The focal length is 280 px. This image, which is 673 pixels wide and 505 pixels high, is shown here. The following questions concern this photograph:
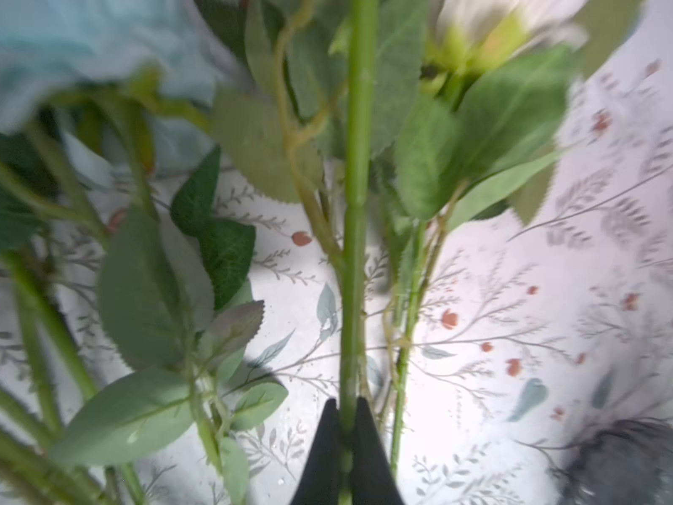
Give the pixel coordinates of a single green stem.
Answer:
(358, 175)

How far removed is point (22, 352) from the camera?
0.131 meters

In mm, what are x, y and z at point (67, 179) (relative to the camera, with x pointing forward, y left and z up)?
(95, 87, 22)

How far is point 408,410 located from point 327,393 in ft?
0.166

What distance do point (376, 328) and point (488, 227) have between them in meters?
0.086

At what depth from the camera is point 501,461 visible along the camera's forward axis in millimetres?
180

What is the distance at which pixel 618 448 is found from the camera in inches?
6.75

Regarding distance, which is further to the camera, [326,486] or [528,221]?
[528,221]

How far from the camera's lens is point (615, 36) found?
0.134 metres

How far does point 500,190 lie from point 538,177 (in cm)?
6.3

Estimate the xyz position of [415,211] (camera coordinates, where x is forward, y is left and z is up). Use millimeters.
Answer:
(124, -35, 17)

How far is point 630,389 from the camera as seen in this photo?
19.4 cm

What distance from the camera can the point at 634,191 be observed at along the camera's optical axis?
18.0 centimetres

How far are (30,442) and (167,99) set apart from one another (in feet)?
0.516

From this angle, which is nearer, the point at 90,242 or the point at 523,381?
the point at 90,242

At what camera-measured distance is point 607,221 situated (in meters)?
0.179

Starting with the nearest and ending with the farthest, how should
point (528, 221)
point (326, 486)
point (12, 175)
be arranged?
point (326, 486) < point (12, 175) < point (528, 221)

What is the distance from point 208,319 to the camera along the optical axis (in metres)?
0.105
